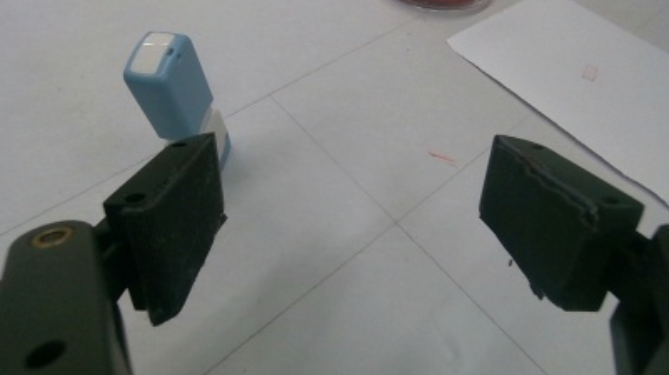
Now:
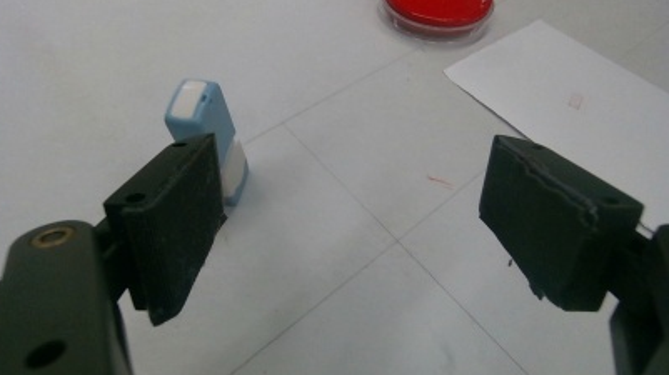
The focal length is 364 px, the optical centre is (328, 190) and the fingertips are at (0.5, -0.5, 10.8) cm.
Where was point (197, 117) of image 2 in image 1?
[163, 73]
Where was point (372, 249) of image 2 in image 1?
[368, 231]
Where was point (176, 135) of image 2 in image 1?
[138, 97]
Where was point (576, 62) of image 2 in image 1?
[589, 32]
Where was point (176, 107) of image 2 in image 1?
[136, 61]
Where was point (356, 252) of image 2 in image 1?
[350, 235]
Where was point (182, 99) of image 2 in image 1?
[145, 53]
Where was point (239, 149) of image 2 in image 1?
[218, 119]
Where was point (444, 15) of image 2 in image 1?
out of view
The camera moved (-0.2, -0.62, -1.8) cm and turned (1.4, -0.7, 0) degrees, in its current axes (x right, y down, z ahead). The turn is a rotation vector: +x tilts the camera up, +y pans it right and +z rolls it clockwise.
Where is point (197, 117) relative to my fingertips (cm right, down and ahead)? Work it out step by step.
Same point in image 1: (163, 73)
Lens distortion: small
Without the rotation = (163, 73) rotated by (-1.4, 0.7, 0) degrees = (170, 83)
Shift in y = 83 − 117 = -34 px
Pixels from centre = 83 − 190 = -107 px
Depth = (focal length × move down − pixels from centre × move ahead) ÷ shift = (364 × (-0.62) − (-107) × (-1.8)) ÷ (-34) = (-225.68 − 192.6) ÷ (-34) = -418.28 ÷ (-34) = 12.3 cm
Right of the camera = (x − centre x) × depth ÷ focal length = (197 − 328) × 12.3 ÷ 364 = -4.4 cm
Down from the camera = (y − centre y) × depth ÷ focal length = (117 − 190) × 12.3 ÷ 364 = -2.5 cm
From the fingertips = (right, down, depth) − fingertips = (-4.4, -2.5, 12.3) − (0.5, -0.5, 10.8) = (-4.9, -2.0, 1.5) cm
Is that point where the fingertips would close? no
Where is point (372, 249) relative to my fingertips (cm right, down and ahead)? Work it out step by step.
Same point in image 1: (368, 231)
Lens distortion: small
Without the rotation = (368, 231) rotated by (-1.4, 0.7, 0) degrees = (373, 240)
Shift in y = 240 − 249 = -9 px, too small to triangulate
Estimated depth ≈ 16.4 cm
Right of the camera = (x − centre x) × depth ÷ focal length = (372 − 328) × 16.4 ÷ 364 = 2.0 cm
Down from the camera = (y − centre y) × depth ÷ focal length = (249 − 190) × 16.4 ÷ 364 = 2.7 cm
From the fingertips = (right, down, depth) − fingertips = (2.0, 2.7, 16.4) − (0.5, -0.5, 10.8) = (1.5, 3.2, 5.6) cm
Is that point where the fingertips would close? no
